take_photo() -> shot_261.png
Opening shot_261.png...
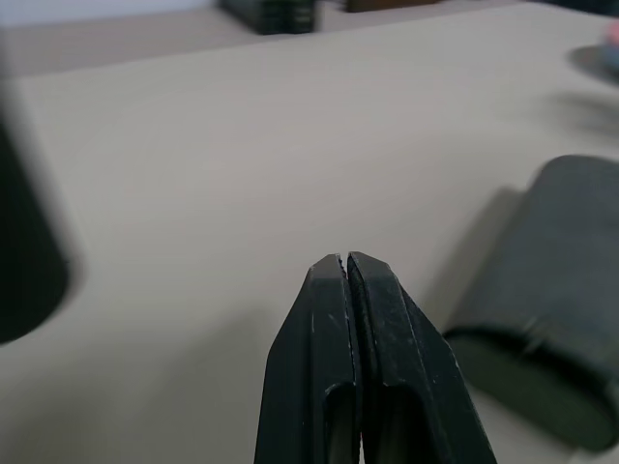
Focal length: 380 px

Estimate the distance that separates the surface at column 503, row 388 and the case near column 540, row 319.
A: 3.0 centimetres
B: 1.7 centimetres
A

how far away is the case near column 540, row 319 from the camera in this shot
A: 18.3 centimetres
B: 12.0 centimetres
B

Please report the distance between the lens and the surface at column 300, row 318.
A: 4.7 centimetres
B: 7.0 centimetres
B

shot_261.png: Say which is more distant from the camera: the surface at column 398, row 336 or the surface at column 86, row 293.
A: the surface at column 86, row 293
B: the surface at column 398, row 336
A

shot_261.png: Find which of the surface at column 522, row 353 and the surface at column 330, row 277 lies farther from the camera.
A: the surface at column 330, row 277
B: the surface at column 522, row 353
B

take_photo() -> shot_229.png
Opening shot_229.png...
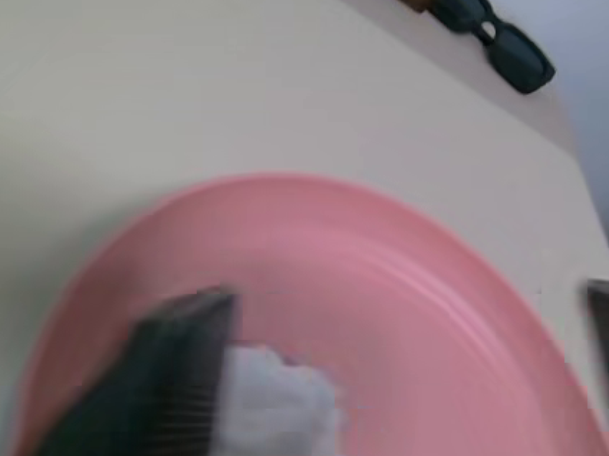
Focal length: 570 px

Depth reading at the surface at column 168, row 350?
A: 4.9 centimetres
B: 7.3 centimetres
B

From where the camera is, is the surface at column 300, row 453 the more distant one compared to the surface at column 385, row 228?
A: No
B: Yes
A

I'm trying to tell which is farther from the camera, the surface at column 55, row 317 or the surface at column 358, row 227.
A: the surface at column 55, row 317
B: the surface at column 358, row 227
B

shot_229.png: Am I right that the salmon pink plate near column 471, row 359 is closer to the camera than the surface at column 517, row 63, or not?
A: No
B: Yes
B

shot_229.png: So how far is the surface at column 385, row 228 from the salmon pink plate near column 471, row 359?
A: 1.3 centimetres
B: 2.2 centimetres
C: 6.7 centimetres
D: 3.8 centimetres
C

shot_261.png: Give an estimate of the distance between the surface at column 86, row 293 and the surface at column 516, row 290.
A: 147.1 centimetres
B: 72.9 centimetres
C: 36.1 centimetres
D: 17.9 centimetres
D

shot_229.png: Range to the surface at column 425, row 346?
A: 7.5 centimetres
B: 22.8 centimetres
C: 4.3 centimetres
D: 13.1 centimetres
B

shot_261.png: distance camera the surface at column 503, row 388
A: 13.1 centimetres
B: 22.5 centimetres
A

